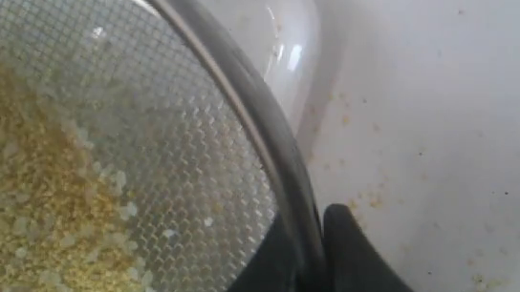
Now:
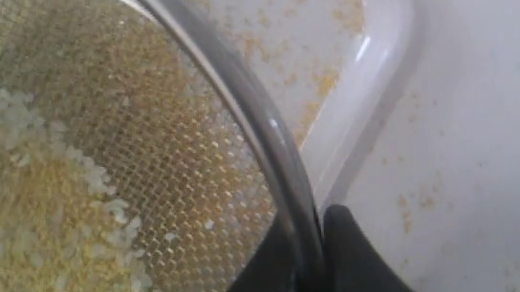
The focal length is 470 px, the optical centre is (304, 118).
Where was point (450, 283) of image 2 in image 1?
[416, 283]
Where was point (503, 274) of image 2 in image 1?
[467, 263]
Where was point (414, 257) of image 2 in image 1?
hidden
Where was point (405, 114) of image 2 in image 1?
[335, 117]
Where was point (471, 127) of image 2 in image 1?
[403, 118]
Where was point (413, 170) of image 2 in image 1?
[354, 172]
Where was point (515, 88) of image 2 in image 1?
[438, 70]
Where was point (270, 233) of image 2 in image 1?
on the gripper
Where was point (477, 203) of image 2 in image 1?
[425, 195]
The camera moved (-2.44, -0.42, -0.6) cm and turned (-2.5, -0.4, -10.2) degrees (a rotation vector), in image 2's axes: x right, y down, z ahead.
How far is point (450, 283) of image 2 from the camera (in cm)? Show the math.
Match in image 1: (416, 283)
Lens distortion: small
Without the rotation = (416, 283) rotated by (2.5, 0.4, 10.2) degrees = (389, 278)
Parallax in x = 389 - 450 = -61 px
Pixels from centre = 389 - 304 = 85 px
Depth = (focal length × move right - pixels from centre × move ahead) / parallax = (470 × (-2.44) - 85 × (-0.6)) / (-61) = (-1146.8 - (-51)) / (-61) = -1095.8 / (-61) = 18.0 cm
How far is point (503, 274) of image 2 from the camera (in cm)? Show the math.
Match in image 1: (467, 263)
Lens distortion: small
Without the rotation = (467, 263) rotated by (2.5, 0.4, 10.2) degrees = (442, 268)
Parallax in x = 442 - 503 = -61 px
Pixels from centre = 442 - 304 = 138 px
Depth = (focal length × move right - pixels from centre × move ahead) / parallax = (470 × (-2.44) - 138 × (-0.6)) / (-61) = (-1146.8 - (-82.8)) / (-61) = -1064 / (-61) = 17.4 cm
